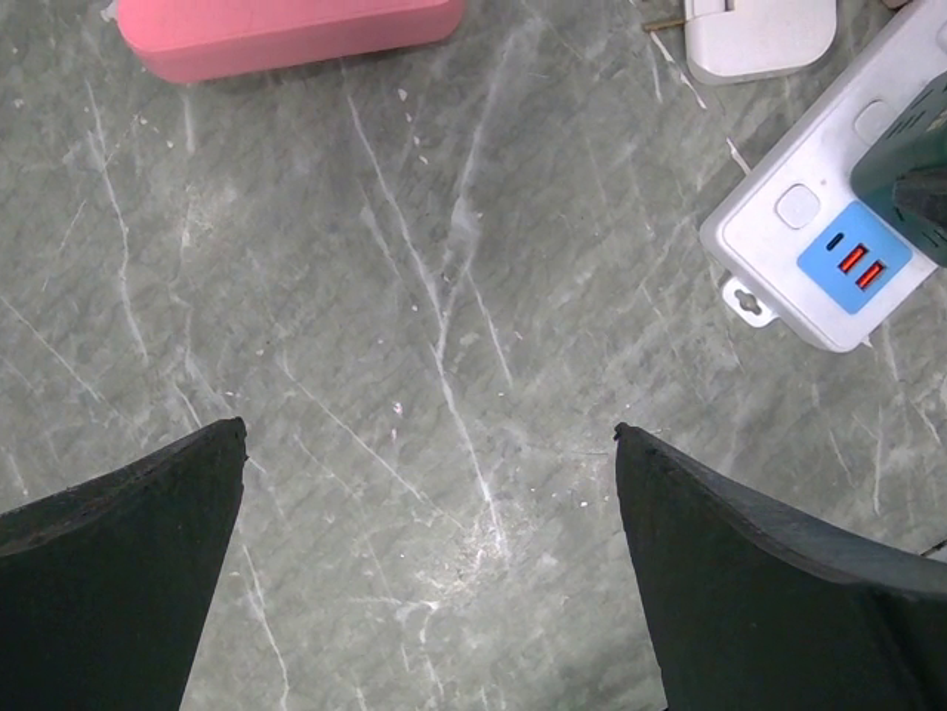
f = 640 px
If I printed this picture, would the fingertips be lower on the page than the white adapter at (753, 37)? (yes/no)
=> yes
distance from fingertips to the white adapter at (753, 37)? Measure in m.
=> 0.223 meters
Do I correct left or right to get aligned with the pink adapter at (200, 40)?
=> left
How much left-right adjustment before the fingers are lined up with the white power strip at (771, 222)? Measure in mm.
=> right by 133 millimeters
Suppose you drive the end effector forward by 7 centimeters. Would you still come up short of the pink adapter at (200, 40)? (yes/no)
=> yes
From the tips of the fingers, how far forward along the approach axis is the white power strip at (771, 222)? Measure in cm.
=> 12.5 centimeters
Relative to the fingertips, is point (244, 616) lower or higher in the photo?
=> lower
